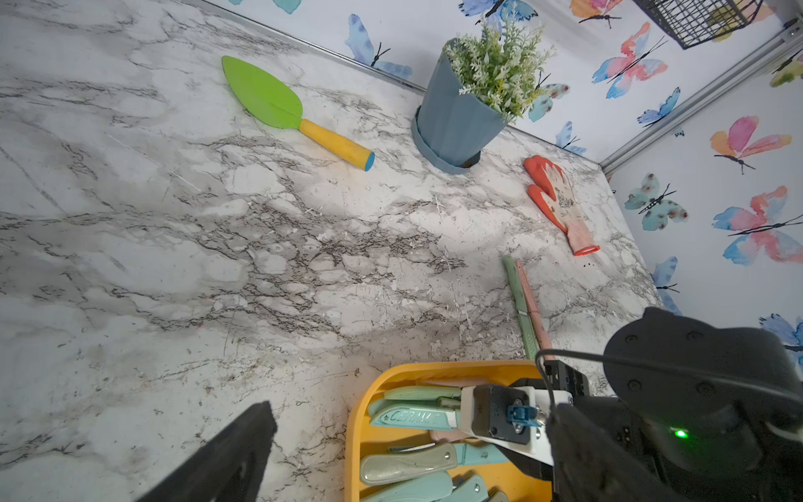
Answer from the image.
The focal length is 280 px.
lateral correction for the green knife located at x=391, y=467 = Left.
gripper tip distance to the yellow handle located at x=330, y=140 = 34.5 cm.
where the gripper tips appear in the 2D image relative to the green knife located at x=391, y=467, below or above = Above.
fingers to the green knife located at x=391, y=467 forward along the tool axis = 8.1 cm.
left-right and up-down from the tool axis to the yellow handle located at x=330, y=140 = Left: 9.7 cm; up: 4.8 cm.
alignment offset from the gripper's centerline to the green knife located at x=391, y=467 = Left: 1.2 cm; down: 18.1 cm.
